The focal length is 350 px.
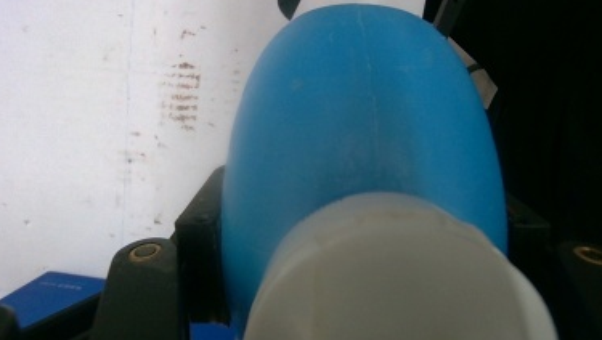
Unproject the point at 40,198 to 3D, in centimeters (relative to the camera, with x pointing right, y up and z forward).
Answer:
(-30.4, -3.3, 41.3)

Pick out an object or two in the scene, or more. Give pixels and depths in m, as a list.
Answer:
- white cap (395, 283): 0.057 m
- bottle (371, 114): 0.078 m

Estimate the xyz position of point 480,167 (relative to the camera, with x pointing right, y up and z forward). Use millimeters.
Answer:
(42, 1, 81)

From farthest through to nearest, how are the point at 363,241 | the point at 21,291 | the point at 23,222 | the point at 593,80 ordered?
the point at 23,222
the point at 21,291
the point at 593,80
the point at 363,241

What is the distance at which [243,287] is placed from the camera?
0.081 metres

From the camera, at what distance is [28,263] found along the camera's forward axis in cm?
43.1

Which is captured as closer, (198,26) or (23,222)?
(198,26)

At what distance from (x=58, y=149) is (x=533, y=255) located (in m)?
0.461

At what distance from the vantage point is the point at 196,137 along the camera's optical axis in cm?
39.0

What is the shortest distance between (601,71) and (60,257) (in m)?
0.647

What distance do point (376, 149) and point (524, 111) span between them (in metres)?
0.444

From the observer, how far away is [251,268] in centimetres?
8.0

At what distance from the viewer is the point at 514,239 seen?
0.086m

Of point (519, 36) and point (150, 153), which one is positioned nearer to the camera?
point (150, 153)

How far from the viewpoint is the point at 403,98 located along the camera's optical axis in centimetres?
8.0

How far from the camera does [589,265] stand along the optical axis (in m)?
0.073

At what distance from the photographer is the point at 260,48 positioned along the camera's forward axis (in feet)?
1.210

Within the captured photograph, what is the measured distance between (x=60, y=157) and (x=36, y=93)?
7.4 centimetres
